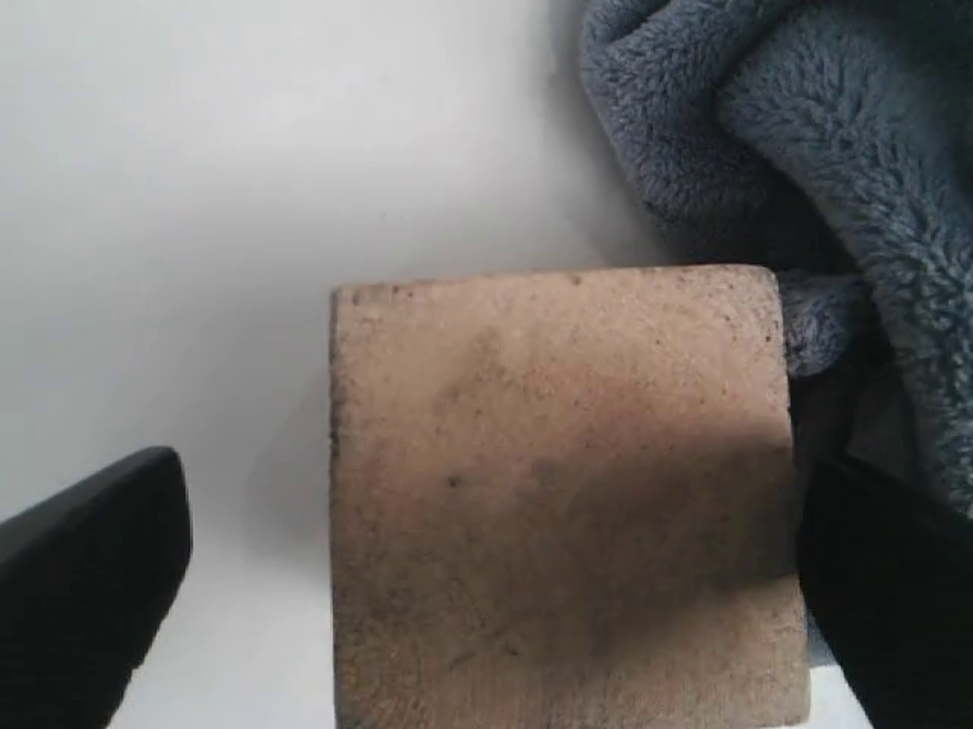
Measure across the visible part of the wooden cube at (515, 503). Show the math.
Physical size ≈ 7.7 cm
Opposite edges: (330, 509), (795, 495)
Size in pixels = sqrt((795 - 330)^2 + (509 - 495)^2) = 465 px
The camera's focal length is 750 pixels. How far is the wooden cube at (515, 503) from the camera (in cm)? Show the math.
Depth = focal length * physical size / size in pixels = 750 * 7.7 / 465 = 12.4 cm
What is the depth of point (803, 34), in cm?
16.8
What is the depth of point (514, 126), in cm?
20.9
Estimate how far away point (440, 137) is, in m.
0.21
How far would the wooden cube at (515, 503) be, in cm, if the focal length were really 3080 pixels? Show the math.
Depth = focal length * physical size / size in pixels = 3080 * 7.7 / 465 = 51.0 cm
